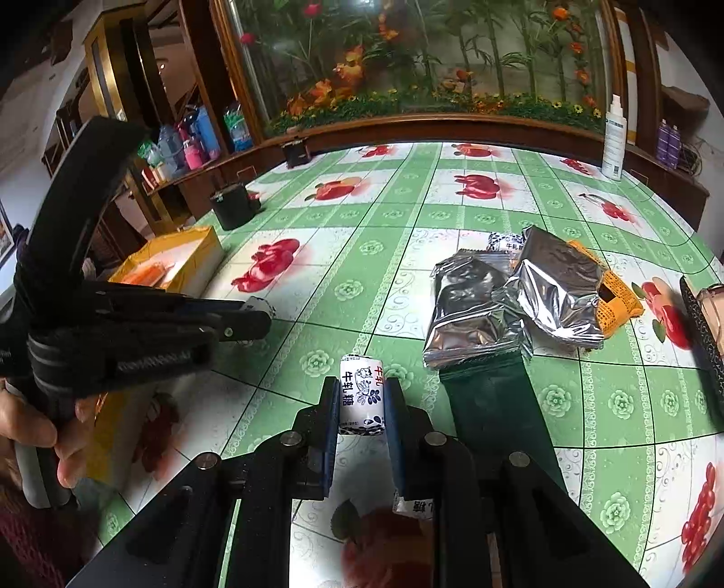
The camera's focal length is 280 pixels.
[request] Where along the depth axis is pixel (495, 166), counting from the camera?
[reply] 14 inches.
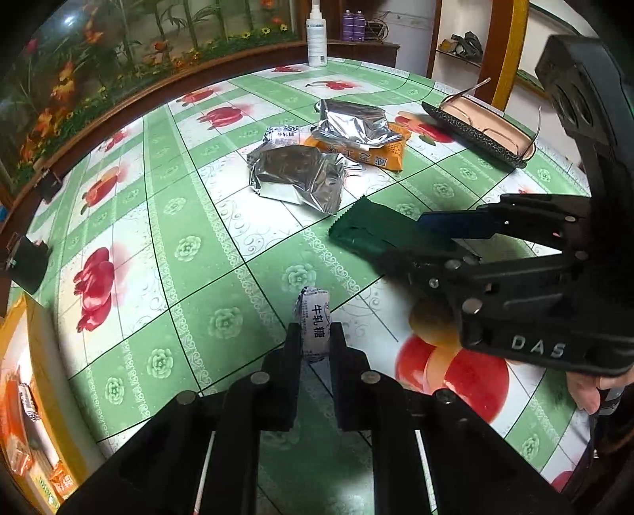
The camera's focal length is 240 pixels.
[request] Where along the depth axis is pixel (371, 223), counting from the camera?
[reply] 6 inches.
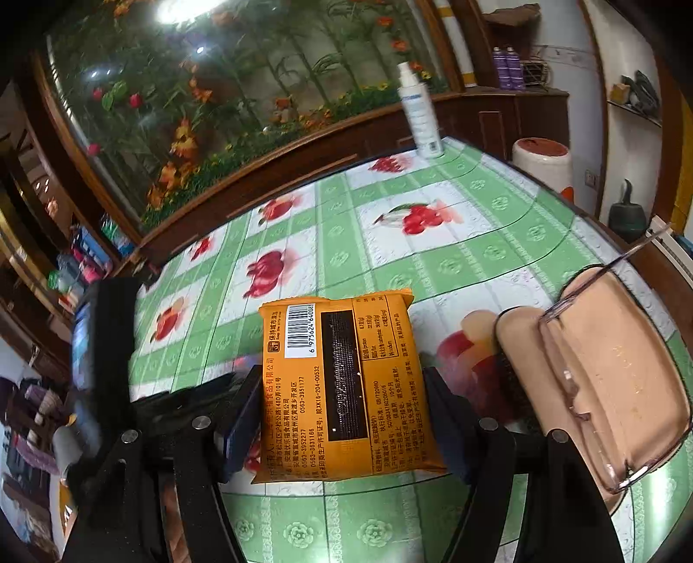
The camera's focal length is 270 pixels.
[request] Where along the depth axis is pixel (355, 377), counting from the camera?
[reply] 4 inches.
